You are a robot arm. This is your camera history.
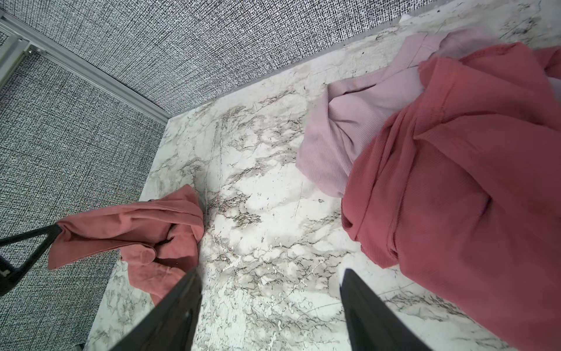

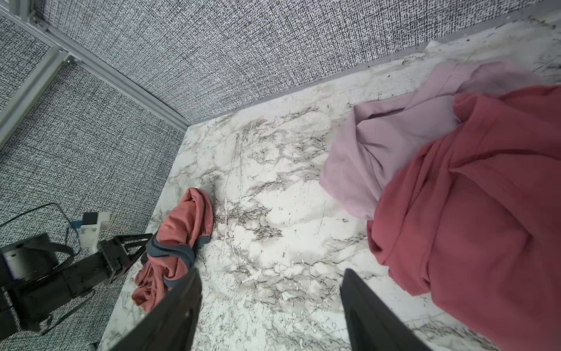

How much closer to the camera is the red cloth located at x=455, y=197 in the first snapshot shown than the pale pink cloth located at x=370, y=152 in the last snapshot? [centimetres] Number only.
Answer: 9.7
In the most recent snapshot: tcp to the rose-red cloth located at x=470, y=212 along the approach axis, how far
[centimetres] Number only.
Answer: 7.5
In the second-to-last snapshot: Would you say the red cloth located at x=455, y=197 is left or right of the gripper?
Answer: right
